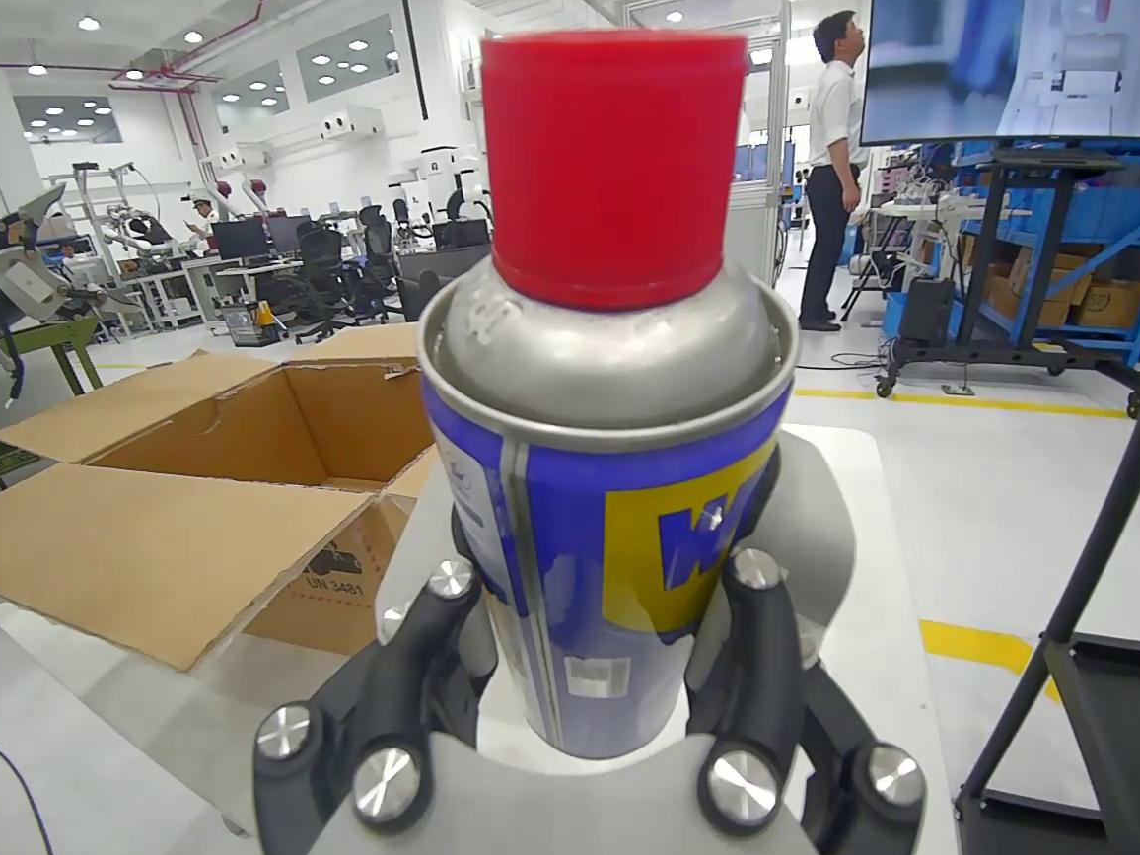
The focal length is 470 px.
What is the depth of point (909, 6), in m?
1.646
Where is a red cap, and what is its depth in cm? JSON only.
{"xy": [612, 134], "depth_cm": 5.3}
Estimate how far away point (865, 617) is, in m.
0.349
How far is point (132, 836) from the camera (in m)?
0.804
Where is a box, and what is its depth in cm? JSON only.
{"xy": [213, 496], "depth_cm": 27.5}
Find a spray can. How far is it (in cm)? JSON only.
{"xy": [607, 377], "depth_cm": 6.5}
